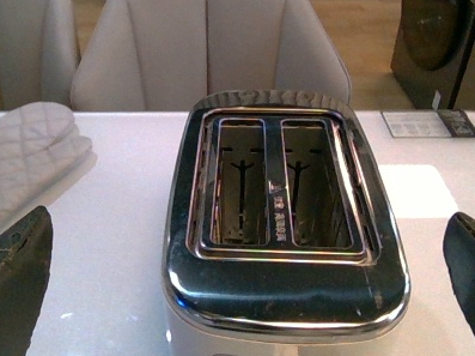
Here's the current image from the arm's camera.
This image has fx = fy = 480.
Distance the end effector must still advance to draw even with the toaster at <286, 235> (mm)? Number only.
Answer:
153
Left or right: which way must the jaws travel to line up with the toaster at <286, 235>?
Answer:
right
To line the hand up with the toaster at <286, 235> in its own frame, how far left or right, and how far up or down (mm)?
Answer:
right: 42, down: 149
